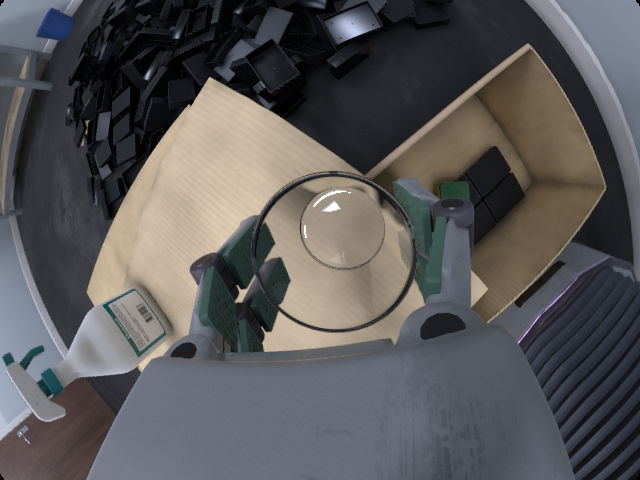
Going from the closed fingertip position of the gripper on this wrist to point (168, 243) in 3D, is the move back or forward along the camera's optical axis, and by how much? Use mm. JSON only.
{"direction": "forward", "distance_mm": 154}

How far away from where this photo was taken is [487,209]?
43.4 cm

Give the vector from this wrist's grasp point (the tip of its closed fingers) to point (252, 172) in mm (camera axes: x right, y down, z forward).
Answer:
(-80, -76, 113)

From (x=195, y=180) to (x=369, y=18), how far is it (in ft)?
1.521

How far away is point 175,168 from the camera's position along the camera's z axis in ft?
0.839

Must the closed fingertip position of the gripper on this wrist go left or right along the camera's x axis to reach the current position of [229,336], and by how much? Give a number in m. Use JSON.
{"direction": "left", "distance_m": 0.037}

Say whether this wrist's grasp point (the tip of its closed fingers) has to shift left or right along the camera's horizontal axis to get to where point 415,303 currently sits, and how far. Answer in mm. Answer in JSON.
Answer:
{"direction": "right", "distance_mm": 98}

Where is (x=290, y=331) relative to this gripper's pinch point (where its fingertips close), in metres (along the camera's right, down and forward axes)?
(-0.045, 0.110, 0.152)

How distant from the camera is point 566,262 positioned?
286 mm

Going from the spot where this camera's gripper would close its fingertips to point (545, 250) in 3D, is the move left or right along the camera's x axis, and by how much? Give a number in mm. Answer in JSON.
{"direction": "right", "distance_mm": 357}

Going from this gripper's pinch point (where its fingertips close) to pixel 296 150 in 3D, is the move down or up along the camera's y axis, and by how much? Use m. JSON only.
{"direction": "up", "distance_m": 0.094}

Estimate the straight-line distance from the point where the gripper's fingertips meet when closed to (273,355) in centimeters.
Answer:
8.8

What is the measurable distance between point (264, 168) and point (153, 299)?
0.282 metres

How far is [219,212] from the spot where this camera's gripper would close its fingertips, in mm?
183

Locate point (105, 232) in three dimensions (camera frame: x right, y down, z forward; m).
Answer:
(-0.855, -0.030, 0.681)

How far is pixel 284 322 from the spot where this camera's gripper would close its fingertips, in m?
0.186

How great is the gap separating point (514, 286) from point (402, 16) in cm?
56.9

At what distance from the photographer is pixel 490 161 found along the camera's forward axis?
41.0 cm

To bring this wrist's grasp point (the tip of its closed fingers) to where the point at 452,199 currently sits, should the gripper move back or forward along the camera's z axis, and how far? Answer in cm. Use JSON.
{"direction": "back", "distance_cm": 5.1}

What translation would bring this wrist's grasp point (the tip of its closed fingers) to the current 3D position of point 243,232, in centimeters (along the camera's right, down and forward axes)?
(-4.7, -0.8, -1.3)
